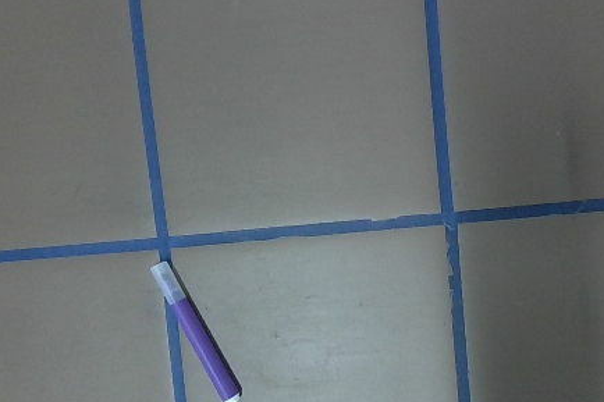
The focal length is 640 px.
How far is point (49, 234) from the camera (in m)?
0.547
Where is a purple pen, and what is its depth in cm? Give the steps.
Pixel: (205, 347)
Edges: (158, 265), (236, 401)
Size in the image = √((236 - 158)² + (401 - 265)²) = 157 px
Physical size ≈ 13.2 cm
Depth = focal length × physical size / size in the image = 640 × 13.2 / 157 = 53.8 cm
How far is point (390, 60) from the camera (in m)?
0.509
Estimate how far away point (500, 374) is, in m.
0.523
